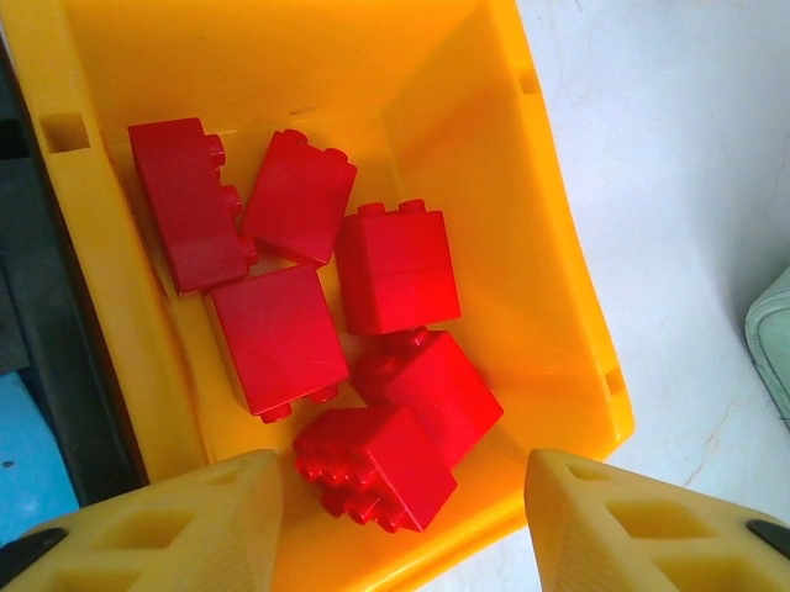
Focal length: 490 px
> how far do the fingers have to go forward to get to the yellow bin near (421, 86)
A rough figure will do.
Around 4 inches to go.
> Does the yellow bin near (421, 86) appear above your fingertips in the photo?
Yes.
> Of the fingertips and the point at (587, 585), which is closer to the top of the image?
The fingertips are closer to the top edge than the point at (587, 585).
